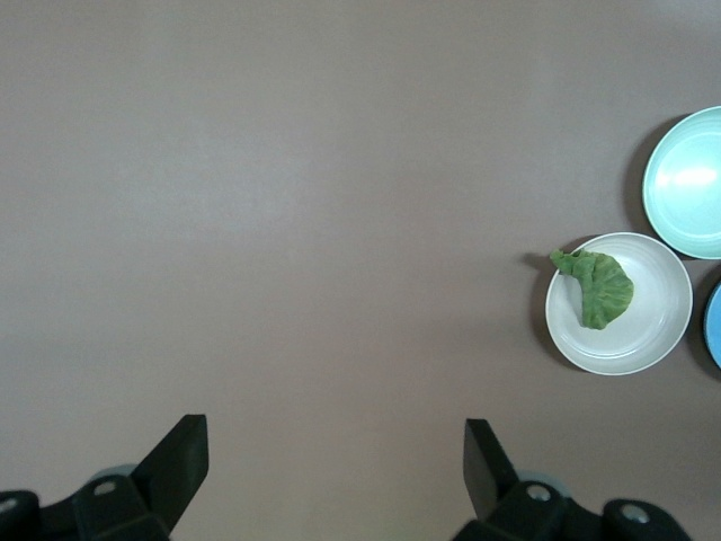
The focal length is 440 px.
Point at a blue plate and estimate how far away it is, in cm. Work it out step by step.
Position in the image: (682, 179)
Edges: (681, 122), (681, 251)
Size in the image = 251 - 122 = 129 px
Actual size ≈ 16.9 cm
Depth = focal length × actual size / size in the image = 440 × 16.9 / 129 = 57.6 cm
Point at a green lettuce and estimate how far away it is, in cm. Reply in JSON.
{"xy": [606, 287], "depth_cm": 60.1}
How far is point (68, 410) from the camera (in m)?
0.65
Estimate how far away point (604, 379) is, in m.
0.63
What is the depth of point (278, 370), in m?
0.64
